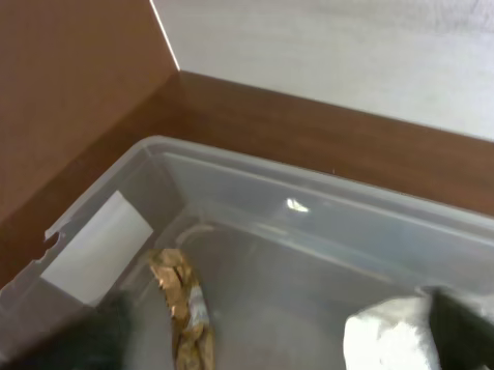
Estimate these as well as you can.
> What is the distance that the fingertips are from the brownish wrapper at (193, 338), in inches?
7.3 inches
